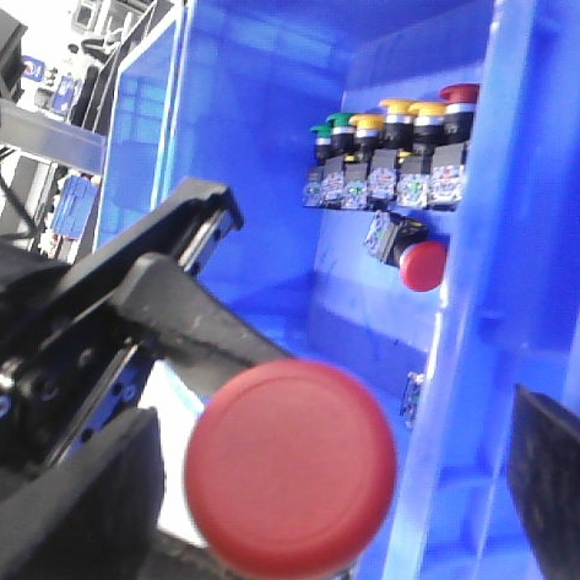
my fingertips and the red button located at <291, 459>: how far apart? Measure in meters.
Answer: 0.014 m.
